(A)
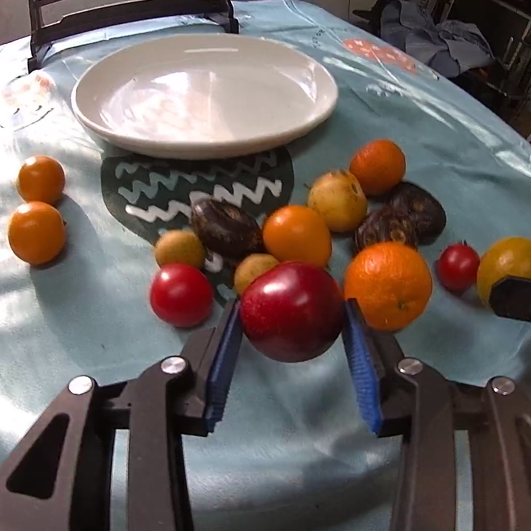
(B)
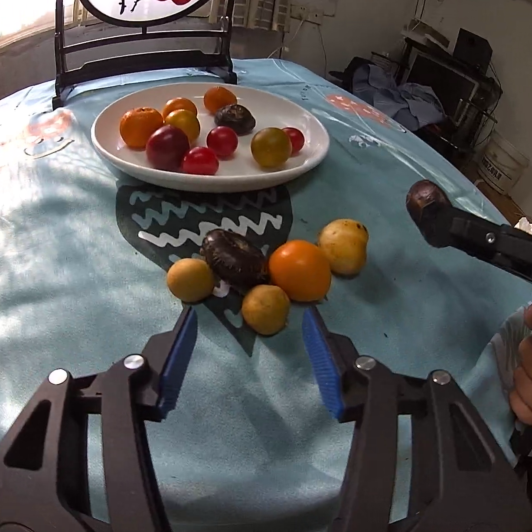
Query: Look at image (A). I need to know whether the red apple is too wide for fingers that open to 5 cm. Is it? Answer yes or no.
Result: no
